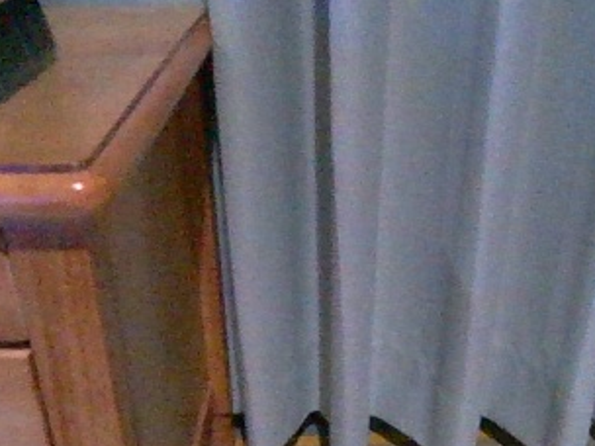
1. Range to the curtain near [535, 135]? A rough figure will do. Write numbers in words.
seventy-two centimetres
2. So how far away from us is the spot at [368, 231] in this picture? A rough figure will do. Write numbers in words.
seventy-four centimetres
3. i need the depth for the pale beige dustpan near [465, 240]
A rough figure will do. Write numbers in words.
not found
